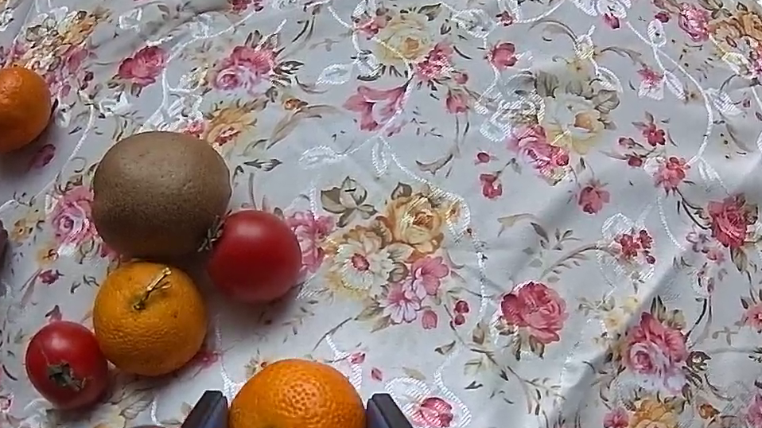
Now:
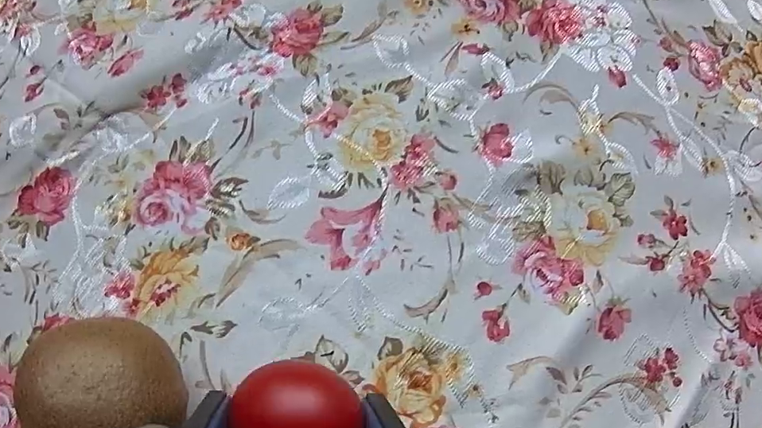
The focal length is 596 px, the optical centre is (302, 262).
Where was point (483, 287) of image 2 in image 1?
[482, 156]
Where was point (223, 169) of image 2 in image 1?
[285, 54]
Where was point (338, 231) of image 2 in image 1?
[369, 104]
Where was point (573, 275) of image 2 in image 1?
[560, 158]
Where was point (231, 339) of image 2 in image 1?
[275, 172]
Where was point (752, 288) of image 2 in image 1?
[725, 196]
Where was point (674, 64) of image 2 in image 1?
[664, 18]
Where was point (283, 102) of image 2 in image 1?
[338, 13]
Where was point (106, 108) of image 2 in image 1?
[199, 7]
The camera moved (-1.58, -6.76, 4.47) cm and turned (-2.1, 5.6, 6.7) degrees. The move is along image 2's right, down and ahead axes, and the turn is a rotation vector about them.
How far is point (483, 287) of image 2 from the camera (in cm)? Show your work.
In image 1: (482, 156)
Lens distortion: too large to triangulate
Depth by eye ≈ 19.3 cm
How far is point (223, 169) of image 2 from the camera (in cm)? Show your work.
In image 1: (285, 54)
Lens distortion: too large to triangulate
Depth by eye ≈ 20.8 cm
